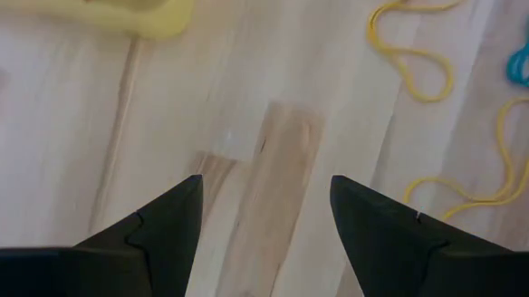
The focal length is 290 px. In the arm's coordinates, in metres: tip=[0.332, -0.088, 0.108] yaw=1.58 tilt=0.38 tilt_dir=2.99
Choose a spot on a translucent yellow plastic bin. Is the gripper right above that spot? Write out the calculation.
Translucent yellow plastic bin: pixel (141, 3)
Spot straight below the gripper: (247, 167)
Offset right in the picture ≈ -0.072 m
Offset up in the picture ≈ 0.114 m
Picture right, in the arm's axes = (cos(yaw), sin(yaw)) = (cos(1.58), sin(1.58)) = (-0.009, 1.000)
Picture up, in the arm's axes = (-sin(yaw), cos(yaw)) = (-1.000, -0.009)
Move = offset right × picture right + offset up × picture up = -0.072 × (-0.009, 1.000) + 0.114 × (-1.000, -0.009) = (-0.113, -0.073) m
Goal = tip + move = (0.332, -0.088) + (-0.113, -0.073) = (0.219, -0.161) m
Distance to move = √((-0.113)² + (-0.073)²) = 0.135 m
Lined up (within 0.02 m)? 0.135 ≥ 0.02, so no
